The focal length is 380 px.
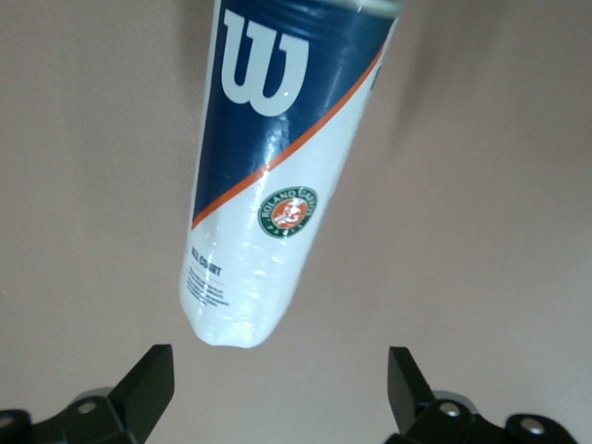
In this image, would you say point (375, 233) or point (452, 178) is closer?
point (452, 178)

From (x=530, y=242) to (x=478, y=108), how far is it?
4.93 inches

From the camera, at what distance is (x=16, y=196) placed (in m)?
0.252

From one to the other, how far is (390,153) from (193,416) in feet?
1.218

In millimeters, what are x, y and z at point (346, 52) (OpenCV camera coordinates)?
(18, -60, 132)

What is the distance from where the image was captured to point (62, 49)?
0.199 metres

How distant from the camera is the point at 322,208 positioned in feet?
0.622

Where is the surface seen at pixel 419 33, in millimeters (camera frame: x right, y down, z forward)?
(65, -99, 197)

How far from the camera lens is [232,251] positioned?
0.615 ft

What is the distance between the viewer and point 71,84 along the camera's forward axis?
21.0cm

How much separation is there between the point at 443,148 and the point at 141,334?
0.293 meters

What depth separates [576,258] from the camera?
29.2 cm

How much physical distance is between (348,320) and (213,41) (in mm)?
254

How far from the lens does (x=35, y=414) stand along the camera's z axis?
418mm

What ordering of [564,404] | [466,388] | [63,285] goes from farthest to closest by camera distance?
1. [564,404]
2. [466,388]
3. [63,285]

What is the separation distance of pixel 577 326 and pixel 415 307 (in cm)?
16.4

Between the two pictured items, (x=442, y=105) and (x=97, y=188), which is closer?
(x=442, y=105)

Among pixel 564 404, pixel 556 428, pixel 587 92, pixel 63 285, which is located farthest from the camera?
pixel 564 404

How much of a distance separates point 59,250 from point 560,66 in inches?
13.69

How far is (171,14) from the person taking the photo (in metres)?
0.190

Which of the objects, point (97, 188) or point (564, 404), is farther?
point (564, 404)

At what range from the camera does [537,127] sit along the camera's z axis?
0.747 feet

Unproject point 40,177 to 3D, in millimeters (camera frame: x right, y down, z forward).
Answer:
(-164, -28, 244)
